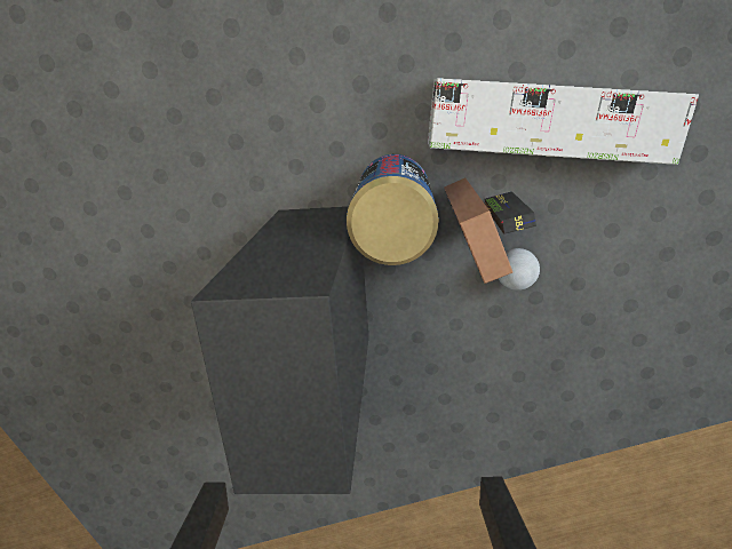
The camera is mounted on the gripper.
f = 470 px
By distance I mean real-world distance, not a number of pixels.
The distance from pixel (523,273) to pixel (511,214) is 2.9 in.
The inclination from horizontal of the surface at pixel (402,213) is 0 deg.
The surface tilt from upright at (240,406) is 90 deg.
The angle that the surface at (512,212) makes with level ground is 89 deg.
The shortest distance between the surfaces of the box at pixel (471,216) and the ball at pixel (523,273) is 1.2 in.
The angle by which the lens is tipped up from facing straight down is 22 deg.
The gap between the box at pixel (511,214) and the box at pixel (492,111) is 1.5 in.
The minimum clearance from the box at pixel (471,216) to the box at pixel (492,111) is 1.1 in.
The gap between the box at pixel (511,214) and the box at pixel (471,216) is 0.3 in.
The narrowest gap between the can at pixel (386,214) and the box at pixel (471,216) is 0.5 in.
